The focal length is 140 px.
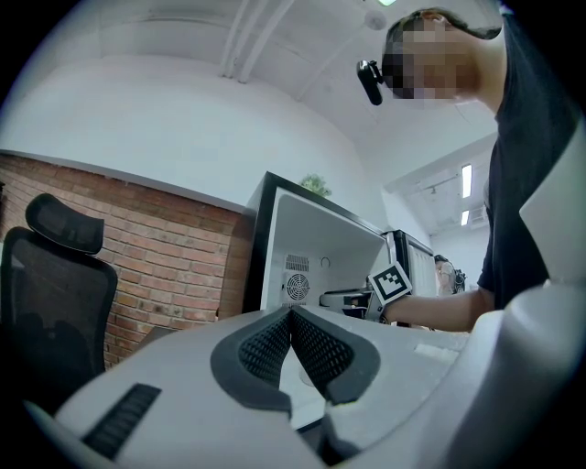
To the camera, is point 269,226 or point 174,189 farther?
point 174,189

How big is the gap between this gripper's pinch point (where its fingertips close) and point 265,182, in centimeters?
17.4

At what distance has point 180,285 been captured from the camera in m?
0.561

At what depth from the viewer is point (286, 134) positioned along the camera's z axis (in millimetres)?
1032

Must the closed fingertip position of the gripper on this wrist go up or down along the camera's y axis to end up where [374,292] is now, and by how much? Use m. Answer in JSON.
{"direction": "down", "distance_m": 0.058}

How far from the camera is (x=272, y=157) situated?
2.919 ft

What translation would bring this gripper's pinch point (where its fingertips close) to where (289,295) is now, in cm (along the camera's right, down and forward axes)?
(-1.5, 12.8, 29.5)

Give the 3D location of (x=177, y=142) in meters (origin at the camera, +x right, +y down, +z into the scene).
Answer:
(-0.656, -0.537, 0.564)

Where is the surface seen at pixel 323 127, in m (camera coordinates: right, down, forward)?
(0.389, -1.339, 1.431)

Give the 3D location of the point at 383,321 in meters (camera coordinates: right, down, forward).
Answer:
(0.185, 0.173, 0.226)

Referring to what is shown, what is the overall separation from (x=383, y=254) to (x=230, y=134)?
3.535 feet

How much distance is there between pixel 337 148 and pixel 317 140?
333 mm

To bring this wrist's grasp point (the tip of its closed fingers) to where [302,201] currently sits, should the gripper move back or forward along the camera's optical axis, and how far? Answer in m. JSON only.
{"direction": "forward", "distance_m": 0.127}

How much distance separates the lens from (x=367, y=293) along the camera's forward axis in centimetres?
25.3

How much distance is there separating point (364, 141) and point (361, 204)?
1.131 m

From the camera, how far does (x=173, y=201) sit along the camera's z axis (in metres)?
0.613

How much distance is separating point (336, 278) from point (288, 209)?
37.5cm

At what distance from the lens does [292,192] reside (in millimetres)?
227

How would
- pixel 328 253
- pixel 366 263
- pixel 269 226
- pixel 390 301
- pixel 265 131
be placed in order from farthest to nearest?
1. pixel 265 131
2. pixel 328 253
3. pixel 366 263
4. pixel 390 301
5. pixel 269 226

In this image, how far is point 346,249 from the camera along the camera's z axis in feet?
1.503

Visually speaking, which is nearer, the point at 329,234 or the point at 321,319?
the point at 321,319

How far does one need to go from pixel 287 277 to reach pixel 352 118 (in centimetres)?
222.7

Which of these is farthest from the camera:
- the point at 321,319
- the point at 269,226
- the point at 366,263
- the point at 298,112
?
the point at 298,112

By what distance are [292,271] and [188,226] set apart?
0.614 meters

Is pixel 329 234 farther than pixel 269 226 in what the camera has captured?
Yes

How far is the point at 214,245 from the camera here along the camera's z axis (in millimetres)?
695

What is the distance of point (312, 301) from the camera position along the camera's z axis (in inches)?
17.72
